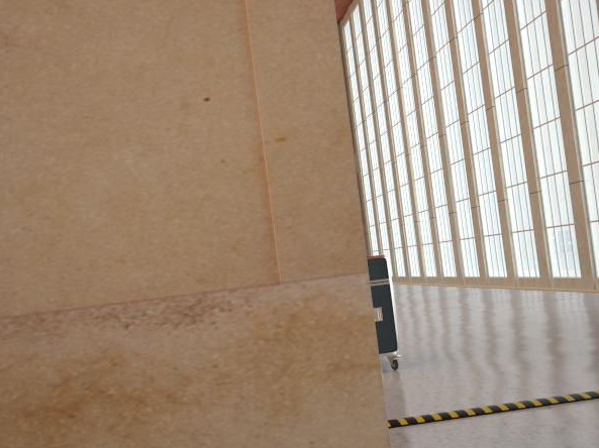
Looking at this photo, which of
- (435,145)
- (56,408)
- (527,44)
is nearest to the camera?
(56,408)

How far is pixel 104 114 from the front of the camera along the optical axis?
5437mm

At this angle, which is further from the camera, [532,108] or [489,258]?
[489,258]

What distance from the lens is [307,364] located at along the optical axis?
17.9ft

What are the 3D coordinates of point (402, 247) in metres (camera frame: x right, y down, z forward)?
(5.78, 1.34, 50.37)

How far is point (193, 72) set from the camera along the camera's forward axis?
18.1 ft

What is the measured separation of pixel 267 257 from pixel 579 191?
23.2m

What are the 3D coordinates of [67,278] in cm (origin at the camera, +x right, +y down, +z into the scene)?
(-140, 33, 535)

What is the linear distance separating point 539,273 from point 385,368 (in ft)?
65.7

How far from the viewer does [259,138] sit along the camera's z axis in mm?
5535

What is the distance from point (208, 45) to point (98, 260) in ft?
4.87

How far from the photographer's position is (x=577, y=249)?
28.0 meters

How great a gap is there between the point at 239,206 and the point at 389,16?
43.4 metres

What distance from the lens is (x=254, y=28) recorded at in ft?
18.2

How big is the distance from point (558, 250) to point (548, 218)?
1.16m

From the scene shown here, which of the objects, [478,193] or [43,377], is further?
[478,193]

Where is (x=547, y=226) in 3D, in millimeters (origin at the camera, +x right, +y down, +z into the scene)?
(8278, 90, 30020)

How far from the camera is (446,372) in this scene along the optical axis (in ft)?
36.0

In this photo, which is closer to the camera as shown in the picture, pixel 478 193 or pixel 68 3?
pixel 68 3

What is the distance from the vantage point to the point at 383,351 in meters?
11.7

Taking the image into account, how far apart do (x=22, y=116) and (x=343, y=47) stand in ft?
185

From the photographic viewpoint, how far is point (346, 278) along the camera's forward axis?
5.52 m

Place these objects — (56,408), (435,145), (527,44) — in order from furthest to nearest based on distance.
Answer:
(435,145) → (527,44) → (56,408)
